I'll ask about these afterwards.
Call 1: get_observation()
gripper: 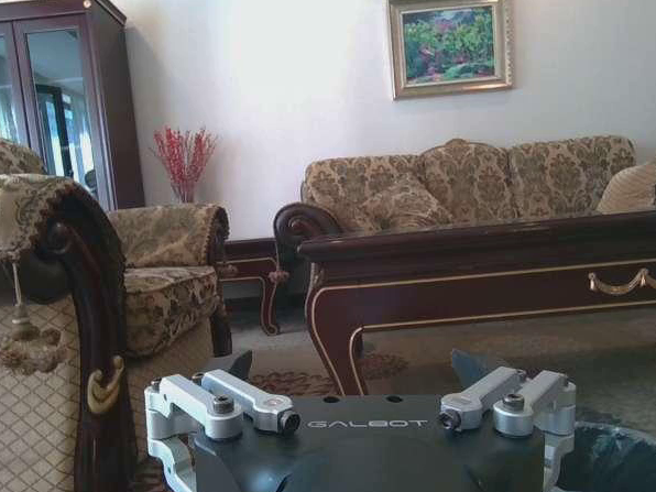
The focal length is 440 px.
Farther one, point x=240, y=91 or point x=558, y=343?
point x=240, y=91
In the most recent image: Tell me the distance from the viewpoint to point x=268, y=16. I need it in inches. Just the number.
116.9
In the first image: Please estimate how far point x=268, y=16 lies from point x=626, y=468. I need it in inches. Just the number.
124.3
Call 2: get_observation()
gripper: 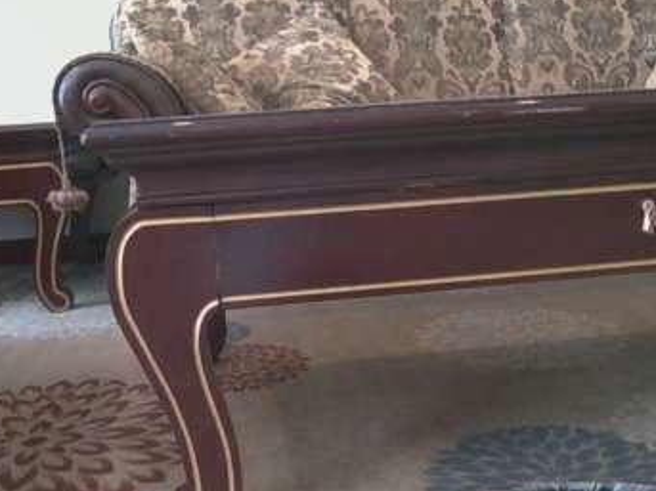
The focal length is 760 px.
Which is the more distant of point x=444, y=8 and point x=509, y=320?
point x=444, y=8
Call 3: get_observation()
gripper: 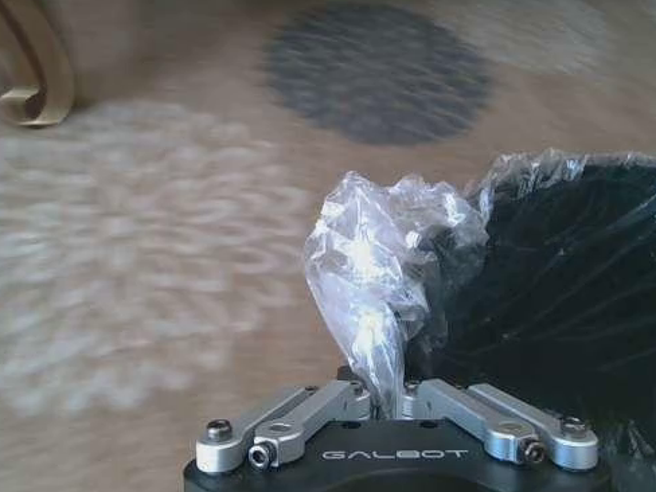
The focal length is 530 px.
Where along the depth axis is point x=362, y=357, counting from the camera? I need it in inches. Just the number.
6.8
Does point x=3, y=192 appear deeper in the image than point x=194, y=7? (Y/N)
N
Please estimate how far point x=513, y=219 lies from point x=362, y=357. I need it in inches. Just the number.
3.6
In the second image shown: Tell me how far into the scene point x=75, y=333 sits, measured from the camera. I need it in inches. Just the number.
72.1
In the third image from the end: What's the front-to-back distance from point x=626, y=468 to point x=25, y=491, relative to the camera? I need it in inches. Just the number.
9.7
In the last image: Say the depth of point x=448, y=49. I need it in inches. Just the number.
35.4
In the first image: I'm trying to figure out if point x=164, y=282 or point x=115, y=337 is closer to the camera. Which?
point x=115, y=337
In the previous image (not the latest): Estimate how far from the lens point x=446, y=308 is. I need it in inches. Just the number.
75.4
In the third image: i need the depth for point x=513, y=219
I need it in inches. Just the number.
8.5
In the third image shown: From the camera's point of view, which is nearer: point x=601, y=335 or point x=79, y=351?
point x=601, y=335
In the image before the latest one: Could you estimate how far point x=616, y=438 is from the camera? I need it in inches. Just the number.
45.2
